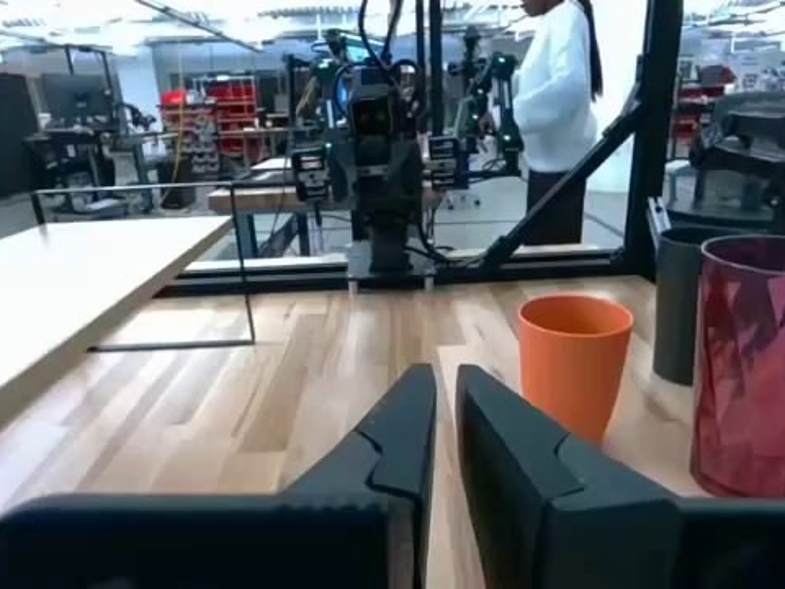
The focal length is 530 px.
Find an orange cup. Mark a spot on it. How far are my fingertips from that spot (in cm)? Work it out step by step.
Where the fingertips would meet: at (453, 391), depth ≈ 11.0 cm
Orange cup: at (555, 385), depth ≈ 36.1 cm
Ahead = object depth − fingertip depth = 36.1 − 11.0 = 25.1 cm
Right of the fingertips ≈ 9.3 cm
Down from the fingertips ≈ 4.0 cm
Straight-line distance = √(ahead² + right² + down²) = √(25.1² + 9.3² + 4.0²) = 27.1 cm
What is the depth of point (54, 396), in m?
0.501
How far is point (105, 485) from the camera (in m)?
0.375
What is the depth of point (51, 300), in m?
0.308
